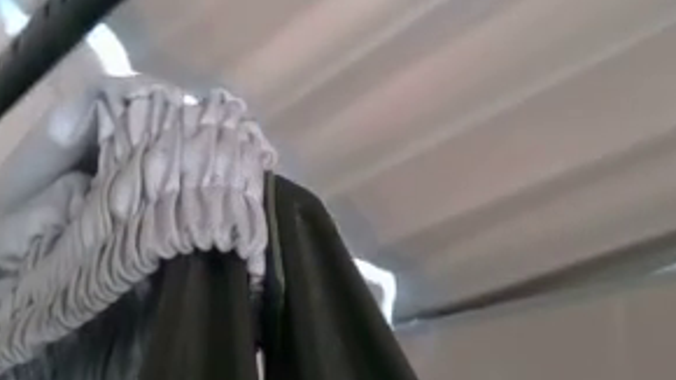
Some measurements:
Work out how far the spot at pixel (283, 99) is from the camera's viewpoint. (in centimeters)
Close to 131.2 cm.
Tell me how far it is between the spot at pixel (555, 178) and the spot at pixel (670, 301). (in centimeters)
About 26.4 cm, straight-line.
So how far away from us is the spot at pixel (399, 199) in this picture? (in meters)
Roughly 1.428 m from the viewpoint.
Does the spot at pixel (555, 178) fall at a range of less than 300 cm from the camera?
yes
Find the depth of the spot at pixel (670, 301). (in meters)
It's about 1.209 m away.
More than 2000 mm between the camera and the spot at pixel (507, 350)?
no
